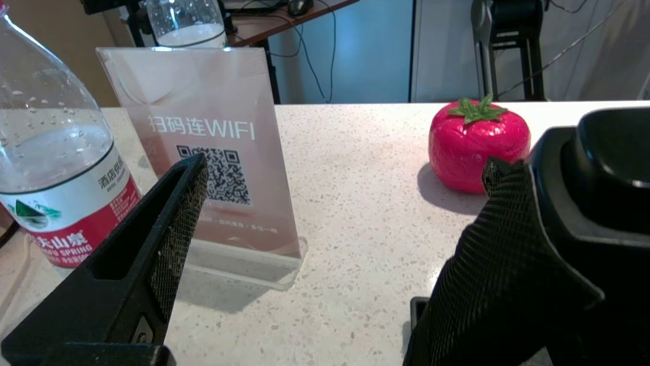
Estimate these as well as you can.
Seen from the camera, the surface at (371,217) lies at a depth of 12 in.
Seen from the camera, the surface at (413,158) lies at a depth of 14 in.
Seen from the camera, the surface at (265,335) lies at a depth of 9 in.
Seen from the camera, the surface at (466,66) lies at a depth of 61 in.
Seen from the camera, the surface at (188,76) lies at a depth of 8 in.
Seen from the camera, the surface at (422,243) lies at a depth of 11 in.
